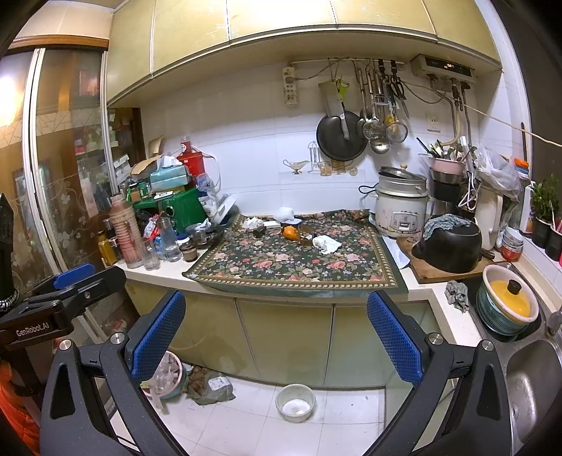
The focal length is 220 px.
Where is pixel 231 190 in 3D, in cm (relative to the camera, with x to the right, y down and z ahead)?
(-24.3, -22.7, 117.2)

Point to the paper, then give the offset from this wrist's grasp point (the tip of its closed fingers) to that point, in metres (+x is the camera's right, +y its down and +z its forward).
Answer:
[252, 222], offset (-0.113, -0.077, 0.913)

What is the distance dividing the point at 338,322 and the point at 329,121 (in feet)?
2.677

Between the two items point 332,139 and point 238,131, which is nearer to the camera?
point 332,139

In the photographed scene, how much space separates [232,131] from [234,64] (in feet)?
1.189

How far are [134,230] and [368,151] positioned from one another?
1146mm

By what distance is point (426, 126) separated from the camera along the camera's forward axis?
2.567ft

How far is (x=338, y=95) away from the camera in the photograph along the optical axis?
777mm

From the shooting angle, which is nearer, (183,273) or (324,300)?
(324,300)

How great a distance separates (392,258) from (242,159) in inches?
33.81

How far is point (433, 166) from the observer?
2.483ft

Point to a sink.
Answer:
(529,378)

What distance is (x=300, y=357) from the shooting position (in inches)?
31.59

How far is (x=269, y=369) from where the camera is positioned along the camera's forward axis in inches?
35.59

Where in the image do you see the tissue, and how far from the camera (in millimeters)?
(326, 243), 844 millimeters

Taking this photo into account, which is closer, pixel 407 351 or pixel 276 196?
pixel 407 351

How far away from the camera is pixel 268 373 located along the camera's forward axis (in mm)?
926

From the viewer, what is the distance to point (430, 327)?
497 mm

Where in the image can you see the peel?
(289, 231)

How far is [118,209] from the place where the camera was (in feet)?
2.451

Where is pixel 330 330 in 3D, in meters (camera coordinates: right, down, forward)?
(0.197, 0.354, 0.692)
